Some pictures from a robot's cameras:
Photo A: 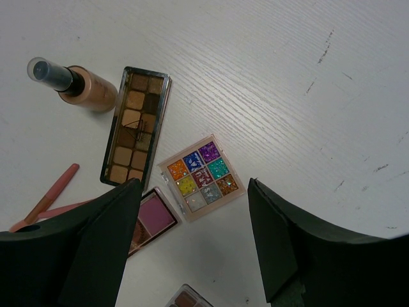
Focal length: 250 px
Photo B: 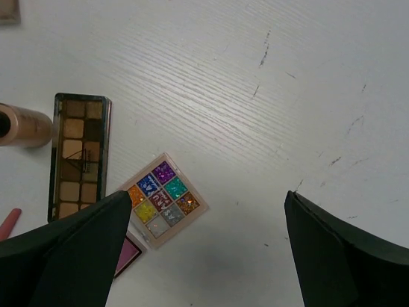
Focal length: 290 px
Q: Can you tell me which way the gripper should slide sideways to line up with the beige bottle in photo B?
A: Left.
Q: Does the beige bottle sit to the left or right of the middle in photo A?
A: Left.
